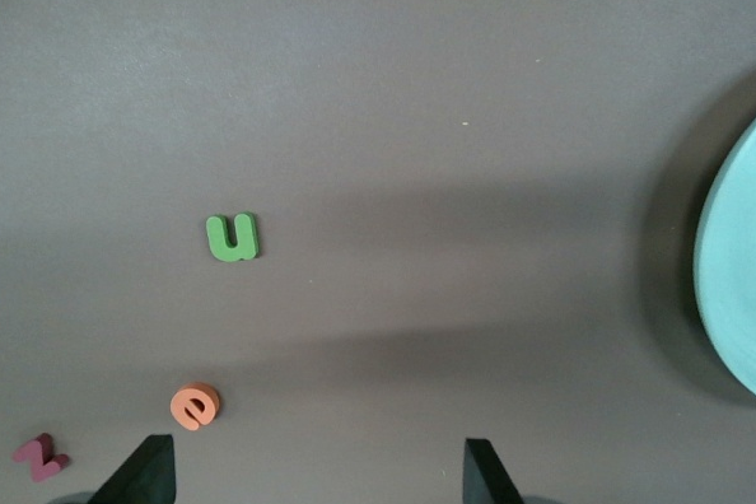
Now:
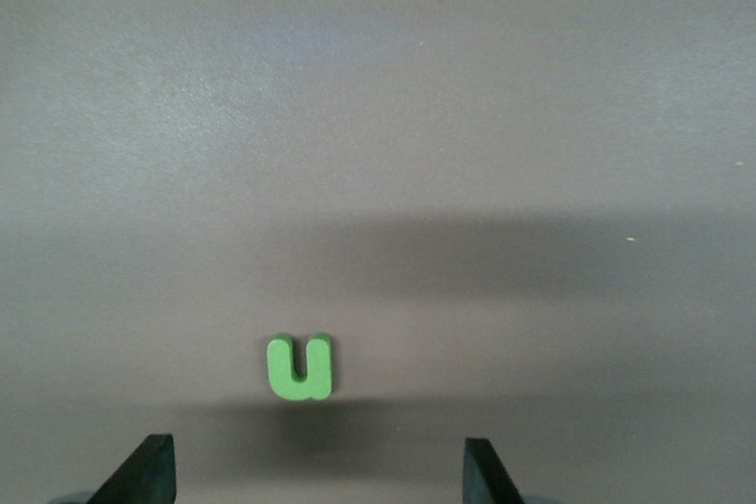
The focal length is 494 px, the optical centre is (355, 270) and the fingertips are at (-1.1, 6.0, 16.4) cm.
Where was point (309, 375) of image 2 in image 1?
[239, 242]
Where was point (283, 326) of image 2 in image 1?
[217, 209]
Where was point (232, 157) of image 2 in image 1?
[167, 82]
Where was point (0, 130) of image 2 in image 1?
out of view
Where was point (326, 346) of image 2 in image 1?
[249, 218]
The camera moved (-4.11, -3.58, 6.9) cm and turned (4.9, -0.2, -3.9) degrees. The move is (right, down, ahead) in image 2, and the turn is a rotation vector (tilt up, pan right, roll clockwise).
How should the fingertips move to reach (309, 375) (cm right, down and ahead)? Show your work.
In image 1: (239, 242)
Lens distortion: small
Without the rotation = (239, 242) rotated by (-4.9, 0.2, 3.9) degrees = (242, 277)
Disparity in y = 277 − 375 = -98 px
Pixels from centre = 277 − 270 = 7 px
Depth = (focal length × move down − pixels from centre × move ahead) / disparity = (494 × (-3.58) − 7 × 6.9) / (-98) = (-1768.52 − 48.3) / (-98) = -1816.82 / (-98) = 18.5 cm
Right of the camera = (x − centre x) × depth / focal length = (309 − 355) × 18.5 / 494 = -1.7 cm
Down from the camera = (y − centre y) × depth / focal length = (375 − 270) × 18.5 / 494 = 3.9 cm
Offset = (right, down, depth) − fingertips = (-1.7, 3.9, 18.5) − (-1.1, 6.0, 16.4) = (-0.6, -2.1, 2.1) cm
Would the fingertips close on that exact spot? no
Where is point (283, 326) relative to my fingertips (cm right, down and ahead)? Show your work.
In image 1: (217, 209)
Lens distortion: small
Without the rotation = (217, 209) rotated by (-4.9, 0.2, 3.9) degrees = (223, 242)
Disparity in y = 242 − 326 = -84 px
Pixels from centre = 242 − 270 = -28 px
Depth = (focal length × move down − pixels from centre × move ahead) / disparity = (494 × (-3.58) − (-28) × 6.9) / (-84) = (-1768.52 − (-193.2)) / (-84) = -1575.32 / (-84) = 18.8 cm
Right of the camera = (x − centre x) × depth / focal length = (283 − 355) × 18.8 / 494 = -2.7 cm
Down from the camera = (y − centre y) × depth / focal length = (326 − 270) × 18.8 / 494 = 2.1 cm
Offset = (right, down, depth) − fingertips = (-2.7, 2.1, 18.8) − (-1.1, 6.0, 16.4) = (-1.6, -3.9, 2.4) cm
Would the fingertips close on that exact spot? no
